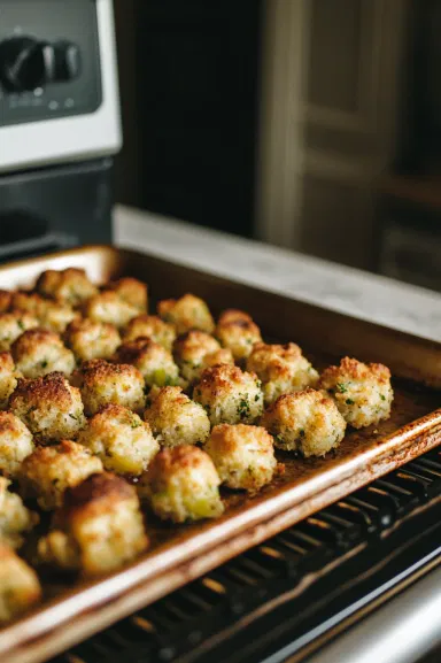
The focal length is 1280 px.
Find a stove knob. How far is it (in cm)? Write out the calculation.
Pixel: (67, 61)
Edge pixels: (66, 41), (67, 81)
Span in the image = √((67 - 66)² + (81 - 41)²) = 40 px
Real span ≈ 3.8 cm
Depth = focal length × real span / span in the image = 1280 × 3.8 / 40 = 121.6 cm
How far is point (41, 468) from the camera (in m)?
0.890
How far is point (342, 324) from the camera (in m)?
1.129
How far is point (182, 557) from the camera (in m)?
0.799
